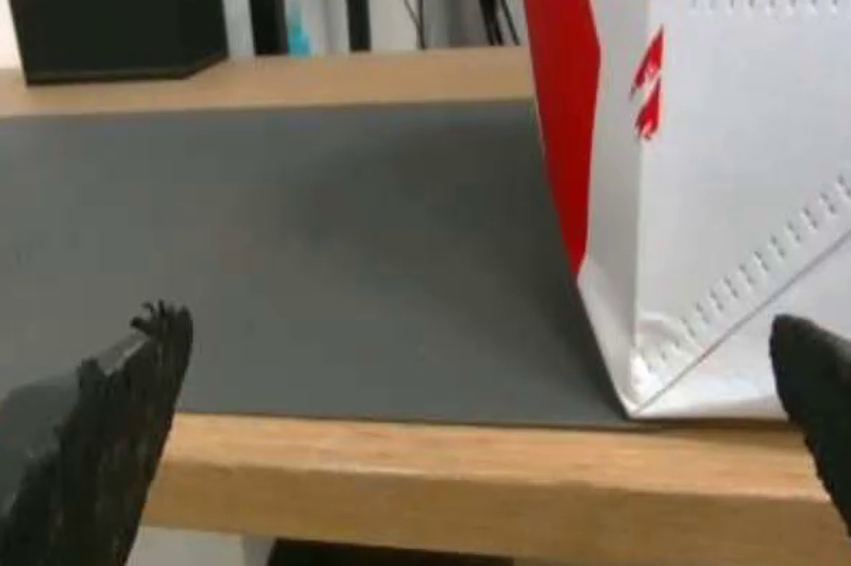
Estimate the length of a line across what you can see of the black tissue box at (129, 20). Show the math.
Actual size ≈ 22.4 cm
Endpoints: (16, 30), (221, 12)
Apparent size = √((221 − 16)² + (30 − 12)²) = 206 px
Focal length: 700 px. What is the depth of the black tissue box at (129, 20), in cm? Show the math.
Depth = focal length × actual size ÷ apparent size = 700 × 22.4 ÷ 206 = 76.1 cm
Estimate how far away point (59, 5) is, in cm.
75.6
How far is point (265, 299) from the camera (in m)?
0.338
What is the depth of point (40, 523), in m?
0.083
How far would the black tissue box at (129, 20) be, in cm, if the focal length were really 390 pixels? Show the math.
Depth = focal length × actual size ÷ apparent size = 390 × 22.4 ÷ 206 = 42.4 cm
